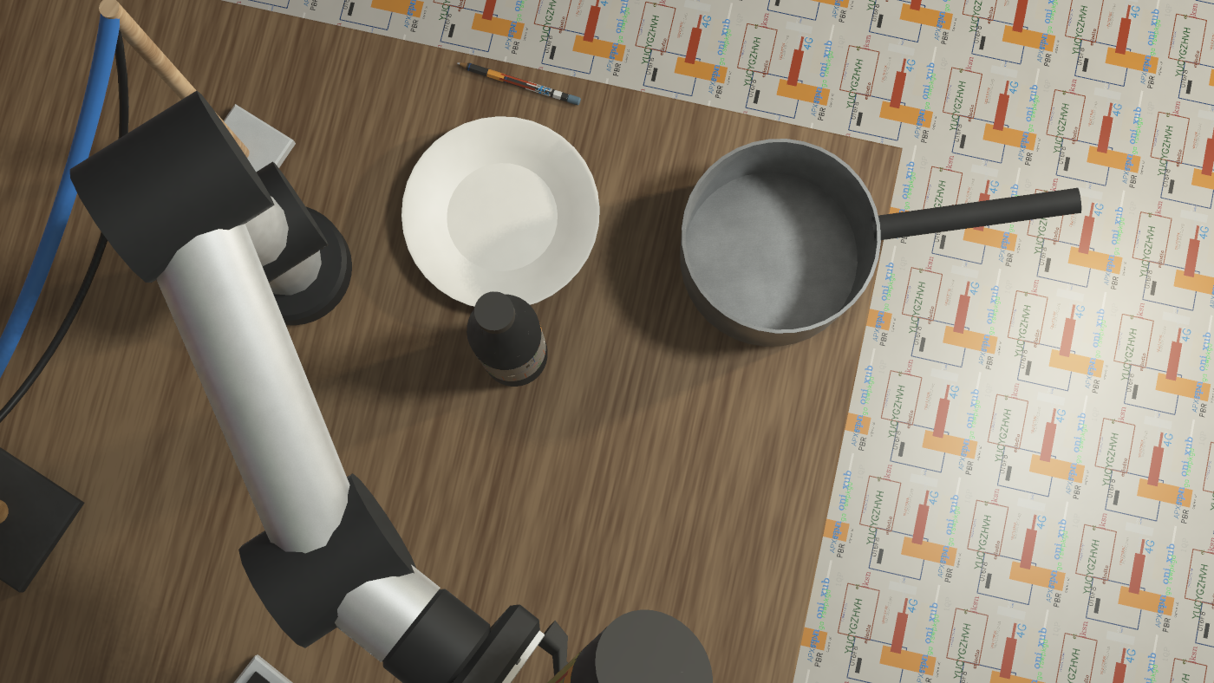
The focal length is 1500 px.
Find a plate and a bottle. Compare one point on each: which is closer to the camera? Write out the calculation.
Plate: pixel (500, 211), depth ≈ 137.4 cm
Bottle: pixel (507, 339), depth ≈ 117.7 cm
Comparison: 117.7 < 137.4
Closer to the camera: bottle
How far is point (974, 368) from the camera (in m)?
2.250
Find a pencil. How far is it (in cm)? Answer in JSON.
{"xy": [520, 83], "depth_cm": 138.9}
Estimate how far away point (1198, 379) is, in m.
2.245
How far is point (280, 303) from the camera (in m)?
1.331
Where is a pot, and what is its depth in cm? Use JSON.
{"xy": [806, 237], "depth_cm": 136.9}
